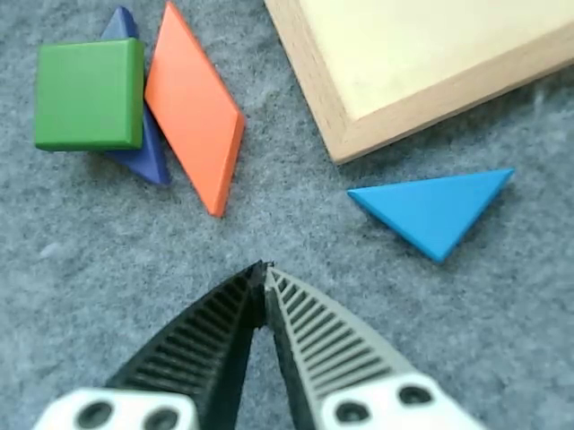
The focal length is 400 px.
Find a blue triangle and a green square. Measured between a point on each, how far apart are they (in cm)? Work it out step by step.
Blue triangle: pixel (435, 206), depth ≈ 11.2 cm
Green square: pixel (91, 94), depth ≈ 12.7 cm
Gap across the image ≈ 10.8 cm
Depth gap = 12.7 - 11.2 = 1.5 cm
Distance = √(gap across the image² + depth gap²) = √(10.8² + 1.5²) = 10.9 cm
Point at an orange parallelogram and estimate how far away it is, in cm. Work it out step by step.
Position in the image: (193, 107)
Opposite edges: (161, 128), (227, 90)
Size in pixels = √((227 - 161)² + (128 - 90)²) = 76 px
Actual size ≈ 2.5 cm
Distance = focal length × actual size / size in pixels = 400 × 2.5 / 76 = 13.2 cm
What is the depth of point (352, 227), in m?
0.12
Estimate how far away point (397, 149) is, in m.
0.12
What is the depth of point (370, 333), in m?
0.09
